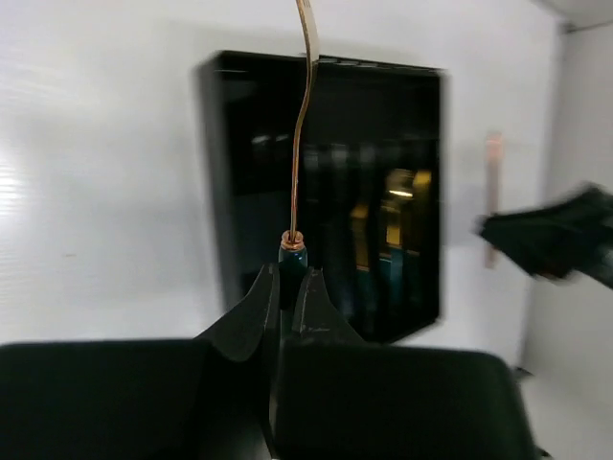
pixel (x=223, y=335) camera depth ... 79 millimetres
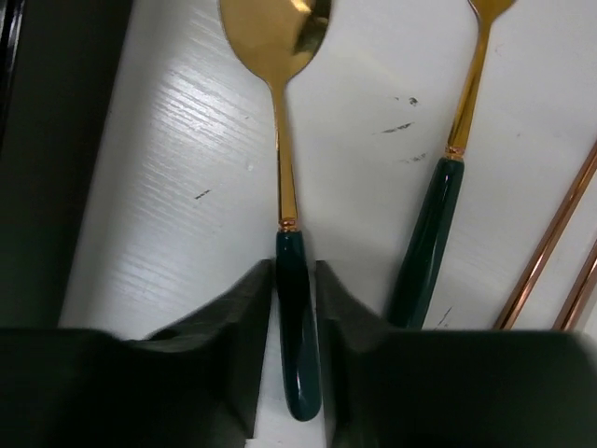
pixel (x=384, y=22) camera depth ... 133 millimetres
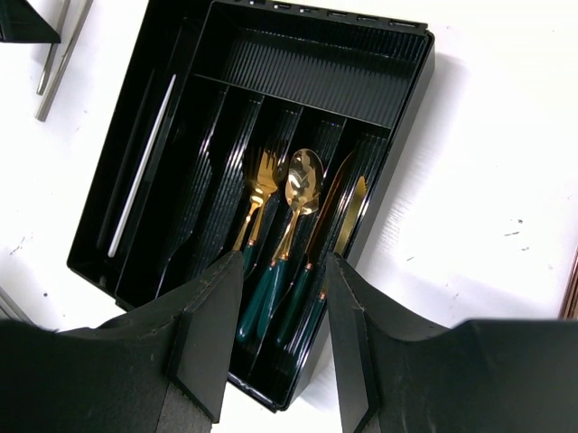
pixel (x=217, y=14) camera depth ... 346 millimetres
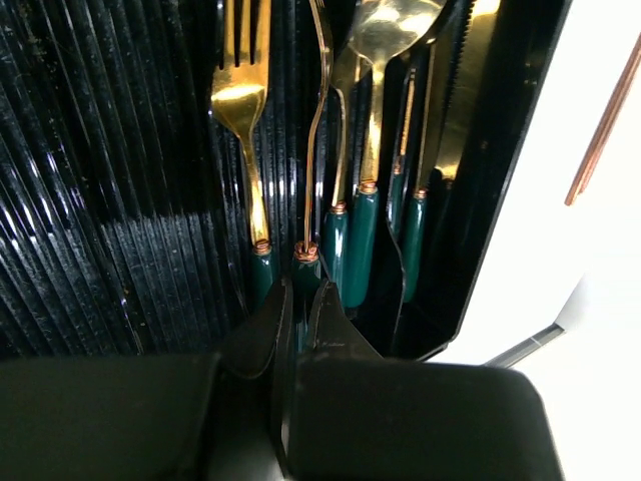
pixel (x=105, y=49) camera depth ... 108 millimetres
